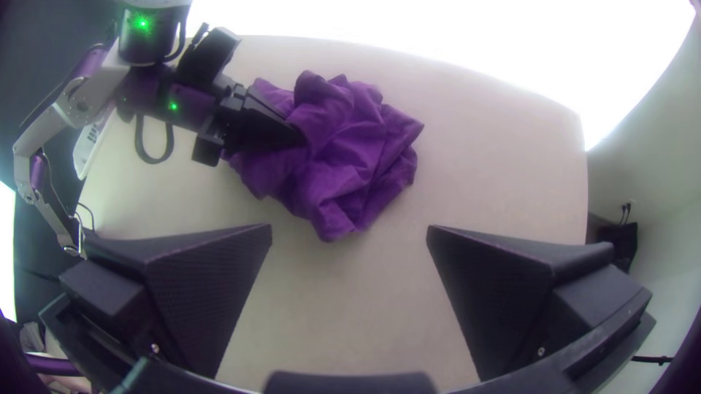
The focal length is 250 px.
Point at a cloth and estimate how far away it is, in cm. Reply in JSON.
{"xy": [336, 178], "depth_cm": 27.5}
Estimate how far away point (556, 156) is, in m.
0.318
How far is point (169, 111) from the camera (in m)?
0.186
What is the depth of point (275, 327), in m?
0.278
